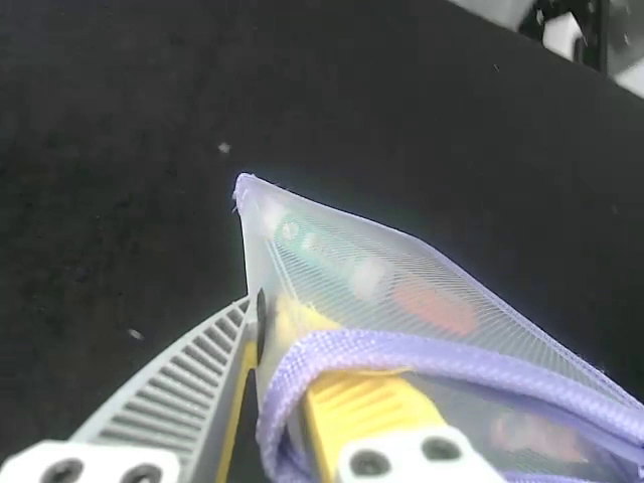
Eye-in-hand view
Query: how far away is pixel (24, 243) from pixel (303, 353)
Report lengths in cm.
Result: 22.9
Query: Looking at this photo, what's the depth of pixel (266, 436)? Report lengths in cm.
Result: 10.0
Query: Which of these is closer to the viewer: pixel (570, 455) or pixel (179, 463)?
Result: pixel (179, 463)
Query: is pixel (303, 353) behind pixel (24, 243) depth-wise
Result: no
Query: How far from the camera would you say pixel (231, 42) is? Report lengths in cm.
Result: 31.5
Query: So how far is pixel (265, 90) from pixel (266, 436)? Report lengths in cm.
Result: 25.7
